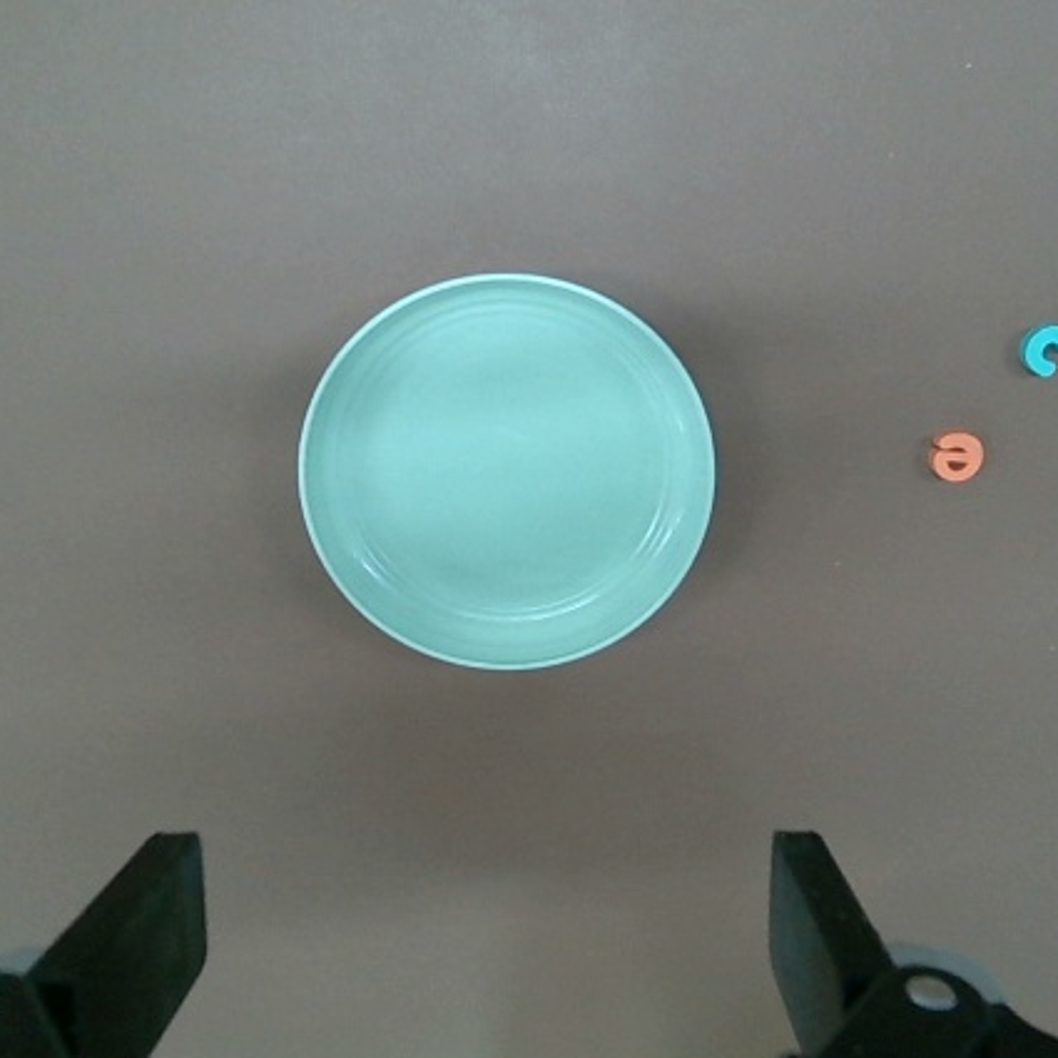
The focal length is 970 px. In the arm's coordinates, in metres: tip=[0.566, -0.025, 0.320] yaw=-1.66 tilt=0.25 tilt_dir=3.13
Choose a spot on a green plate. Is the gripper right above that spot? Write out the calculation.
Green plate: at (506, 446)
Where the gripper would land: (513, 396)
Gap right in the image ≈ -0.005 m
Gap up in the image ≈ -0.025 m
Image right, in the arm's axes = (cos(yaw), sin(yaw)) = (cos(-1.66), sin(-1.66)) = (-0.089, -0.996)
Image up, in the arm's axes = (-sin(yaw), cos(yaw)) = (0.996, -0.089)
Move = gap right × image right + gap up × image up = -0.005 × (-0.089, -0.996) + (-0.025) × (0.996, -0.089) = (-0.024, 0.007) m
New position = tip + move = (0.566, -0.025) + (-0.024, 0.007) = (0.542, -0.018) m
Length of the move = √((-0.024)² + 0.007²) = 0.025 m
Lined up (within 0.02 m)? 0.025 ≥ 0.02, so no
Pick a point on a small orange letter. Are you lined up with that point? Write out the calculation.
Small orange letter: at (959, 451)
Where the gripper would land: (513, 396)
Gap right in the image ≈ 0.223 m
Gap up in the image ≈ -0.034 m
Image right, in the arm's axes = (cos(yaw), sin(yaw)) = (cos(-1.66), sin(-1.66)) = (-0.089, -0.996)
Image up, in the arm's axes = (-sin(yaw), cos(yaw)) = (0.996, -0.089)
Move = gap right × image right + gap up × image up = 0.223 × (-0.089, -0.996) + (-0.034) × (0.996, -0.089) = (-0.054, -0.219) m
New position = tip + move = (0.566, -0.025) + (-0.054, -0.219) = (0.512, -0.244) m
Length of the move = √((-0.054)² + (-0.219)²) = 0.226 m
Lined up (within 0.02 m)? 0.226 ≥ 0.02, so no
